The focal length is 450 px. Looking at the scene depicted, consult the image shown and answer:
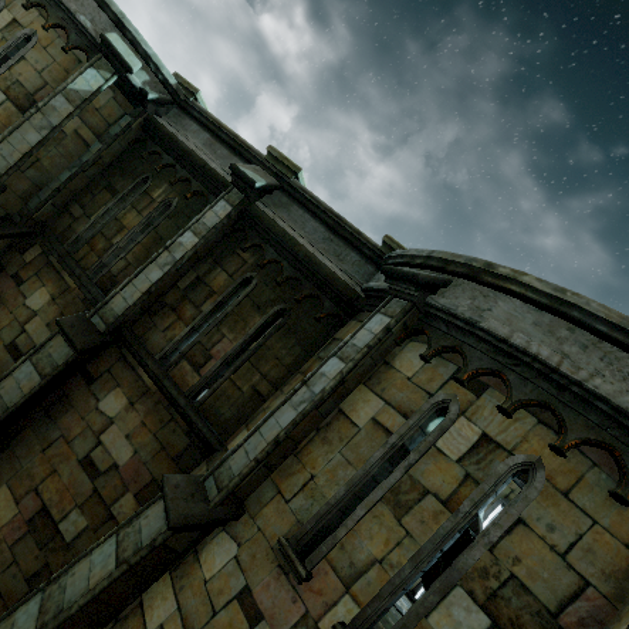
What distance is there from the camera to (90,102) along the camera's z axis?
31.4ft

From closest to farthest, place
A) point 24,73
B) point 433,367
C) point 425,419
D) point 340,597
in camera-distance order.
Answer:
point 340,597 → point 425,419 → point 433,367 → point 24,73

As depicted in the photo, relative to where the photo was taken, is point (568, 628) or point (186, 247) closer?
point (568, 628)

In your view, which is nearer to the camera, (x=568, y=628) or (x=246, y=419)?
(x=568, y=628)

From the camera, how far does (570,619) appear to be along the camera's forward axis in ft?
14.0

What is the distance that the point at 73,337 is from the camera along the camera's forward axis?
26.3 ft

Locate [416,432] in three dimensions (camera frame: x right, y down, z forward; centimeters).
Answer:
(115, 136, 548)

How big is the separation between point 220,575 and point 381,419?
268cm

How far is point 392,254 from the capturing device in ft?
26.0

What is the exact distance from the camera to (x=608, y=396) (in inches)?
184

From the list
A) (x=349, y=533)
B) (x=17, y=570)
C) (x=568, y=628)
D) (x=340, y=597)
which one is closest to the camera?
(x=568, y=628)

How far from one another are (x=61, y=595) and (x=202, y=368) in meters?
3.99

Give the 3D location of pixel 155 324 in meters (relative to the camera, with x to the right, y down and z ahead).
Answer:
(-3.22, 0.19, 8.79)

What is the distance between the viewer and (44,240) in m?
9.61

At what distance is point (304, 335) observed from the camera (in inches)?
330

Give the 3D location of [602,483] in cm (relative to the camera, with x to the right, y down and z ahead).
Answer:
(266, 157, 463)

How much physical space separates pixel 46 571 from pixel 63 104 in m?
9.08

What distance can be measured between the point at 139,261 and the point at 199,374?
2877mm

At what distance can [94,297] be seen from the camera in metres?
8.92

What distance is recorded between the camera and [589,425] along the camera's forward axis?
4791mm

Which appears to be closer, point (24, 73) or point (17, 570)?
point (17, 570)

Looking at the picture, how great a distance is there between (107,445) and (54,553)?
188 centimetres

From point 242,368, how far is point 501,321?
15.0 ft
